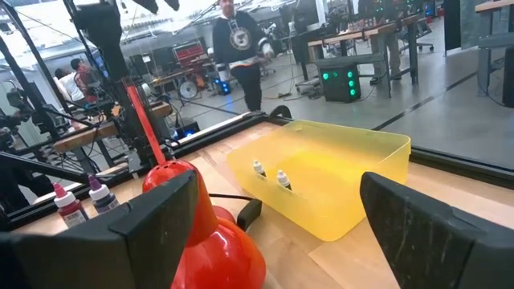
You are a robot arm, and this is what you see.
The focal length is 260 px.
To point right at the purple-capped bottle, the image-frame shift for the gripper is down.
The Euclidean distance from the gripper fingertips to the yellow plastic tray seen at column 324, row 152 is 422 mm.
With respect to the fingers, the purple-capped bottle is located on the left.
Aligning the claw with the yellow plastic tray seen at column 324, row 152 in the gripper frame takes 121 mm to the right and 138 mm down.
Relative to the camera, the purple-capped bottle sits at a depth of 429 mm.
